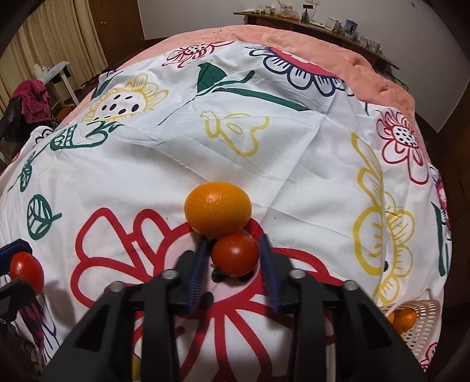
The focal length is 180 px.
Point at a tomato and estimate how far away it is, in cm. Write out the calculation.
Location: (235, 254)
Edges: (216, 242), (255, 266)
Size in pixels = √((255 - 216)² + (266 - 242)²) = 46 px
Actual size ≈ 2.9 cm
Distance = focal length · actual size / size in pixels = 180 · 2.9 / 46 = 11.3 cm
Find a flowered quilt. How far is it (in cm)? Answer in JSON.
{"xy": [337, 177], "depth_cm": 13.5}
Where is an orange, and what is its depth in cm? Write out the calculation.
Location: (217, 208)
Edges: (185, 217), (249, 199)
Size in pixels = √((249 - 185)² + (217 - 199)²) = 66 px
Actual size ≈ 4.3 cm
Distance = focal length · actual size / size in pixels = 180 · 4.3 / 66 = 11.7 cm
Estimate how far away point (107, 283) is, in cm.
9.5
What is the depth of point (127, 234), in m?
0.115
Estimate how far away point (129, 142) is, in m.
0.143
